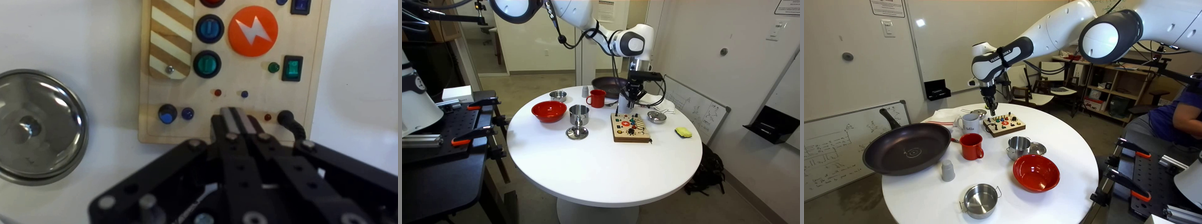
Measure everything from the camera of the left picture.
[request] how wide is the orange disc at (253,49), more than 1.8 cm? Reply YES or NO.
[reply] YES.
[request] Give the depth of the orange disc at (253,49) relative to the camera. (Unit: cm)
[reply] 20.8
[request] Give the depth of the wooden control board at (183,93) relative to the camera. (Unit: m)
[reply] 0.215
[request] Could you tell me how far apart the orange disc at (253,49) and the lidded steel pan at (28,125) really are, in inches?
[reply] 7.5
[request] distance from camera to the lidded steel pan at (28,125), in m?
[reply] 0.209
